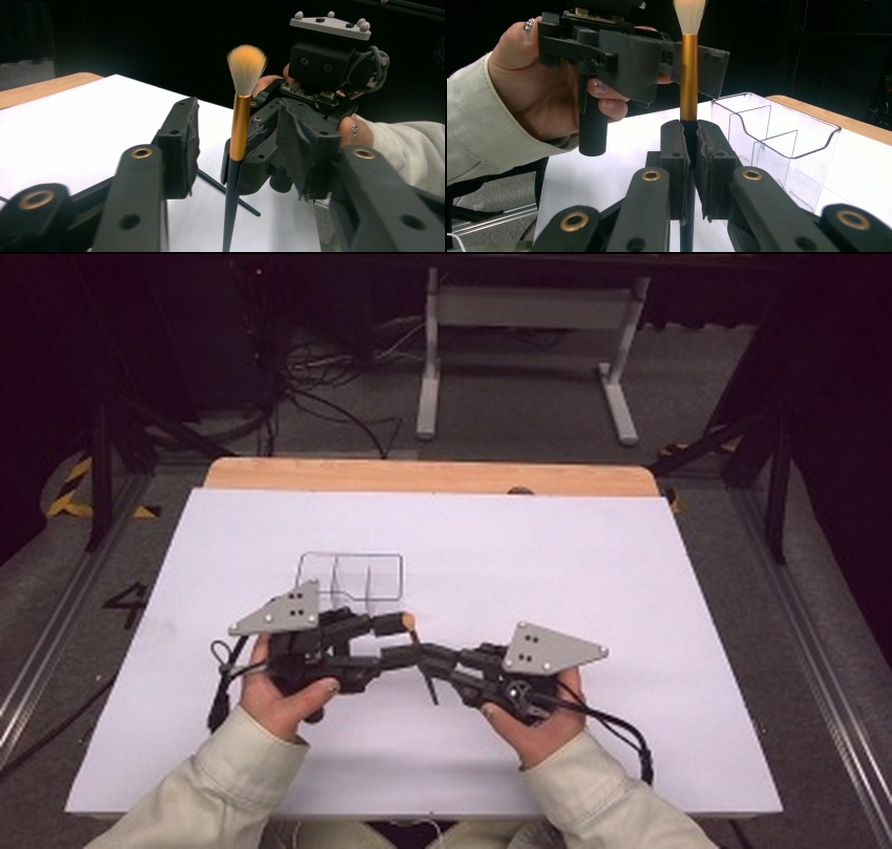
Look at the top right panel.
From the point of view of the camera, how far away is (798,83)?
1.426 metres

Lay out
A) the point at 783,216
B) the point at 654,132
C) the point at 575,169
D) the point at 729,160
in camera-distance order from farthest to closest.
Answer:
1. the point at 654,132
2. the point at 575,169
3. the point at 729,160
4. the point at 783,216

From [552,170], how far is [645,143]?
0.151m

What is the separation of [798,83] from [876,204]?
1360 mm

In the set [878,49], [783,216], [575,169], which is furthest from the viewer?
[878,49]

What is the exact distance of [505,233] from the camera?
1037mm

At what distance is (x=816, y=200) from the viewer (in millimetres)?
235

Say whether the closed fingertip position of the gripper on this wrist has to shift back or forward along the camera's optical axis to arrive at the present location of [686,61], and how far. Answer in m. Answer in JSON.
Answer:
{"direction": "back", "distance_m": 0.033}

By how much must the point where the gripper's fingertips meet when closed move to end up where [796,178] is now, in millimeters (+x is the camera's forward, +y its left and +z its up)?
(93, -106, -41)

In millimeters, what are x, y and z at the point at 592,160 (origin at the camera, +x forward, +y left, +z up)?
(360, 121, -54)

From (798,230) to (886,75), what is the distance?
1.905m

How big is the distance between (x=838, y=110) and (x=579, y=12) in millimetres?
1643

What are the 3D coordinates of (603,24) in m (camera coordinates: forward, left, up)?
(0.176, 0.050, 0.078)

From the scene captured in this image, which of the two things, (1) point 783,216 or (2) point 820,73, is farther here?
(2) point 820,73

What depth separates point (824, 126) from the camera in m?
0.215

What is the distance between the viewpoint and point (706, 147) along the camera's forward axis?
0.080m

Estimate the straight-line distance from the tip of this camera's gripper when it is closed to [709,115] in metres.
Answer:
0.405

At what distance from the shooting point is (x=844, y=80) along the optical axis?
1314 mm

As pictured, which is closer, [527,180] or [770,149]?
[770,149]

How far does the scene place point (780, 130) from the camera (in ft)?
0.882

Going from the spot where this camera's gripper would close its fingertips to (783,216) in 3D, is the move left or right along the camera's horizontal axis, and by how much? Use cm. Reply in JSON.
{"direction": "right", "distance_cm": 1.7}

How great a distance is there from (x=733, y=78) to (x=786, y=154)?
118.3 centimetres

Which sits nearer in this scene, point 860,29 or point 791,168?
point 791,168

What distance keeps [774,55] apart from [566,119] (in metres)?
1.470

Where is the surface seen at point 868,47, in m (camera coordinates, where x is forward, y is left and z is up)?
(1.209, -1.063, 0.416)

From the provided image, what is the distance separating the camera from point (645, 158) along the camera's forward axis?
1.174ft

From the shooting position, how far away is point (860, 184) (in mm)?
280
